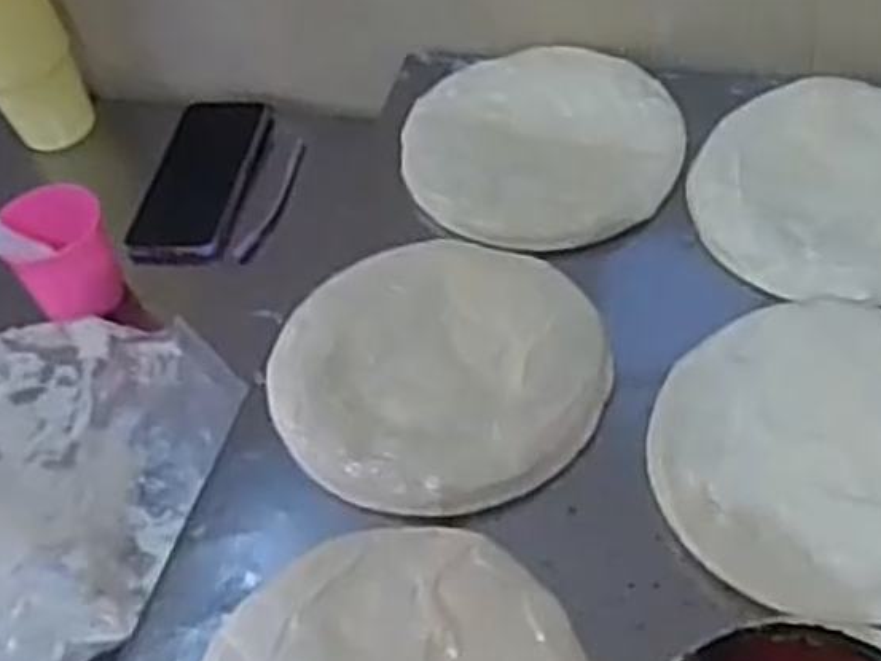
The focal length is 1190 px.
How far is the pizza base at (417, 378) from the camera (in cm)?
72.8
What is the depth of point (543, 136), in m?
0.86
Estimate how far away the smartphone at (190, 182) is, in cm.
99.9
